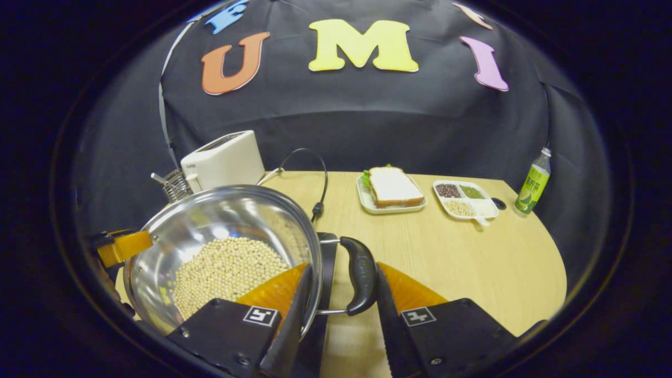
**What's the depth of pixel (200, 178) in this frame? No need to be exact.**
Approximately 12 in.

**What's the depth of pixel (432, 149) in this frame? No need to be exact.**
Approximately 22 in.

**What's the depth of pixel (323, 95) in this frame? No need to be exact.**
Approximately 20 in.

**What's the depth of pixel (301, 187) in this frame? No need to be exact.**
Approximately 18 in.

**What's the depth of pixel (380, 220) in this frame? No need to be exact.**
Approximately 13 in.

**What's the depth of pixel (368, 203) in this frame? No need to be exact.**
Approximately 15 in.

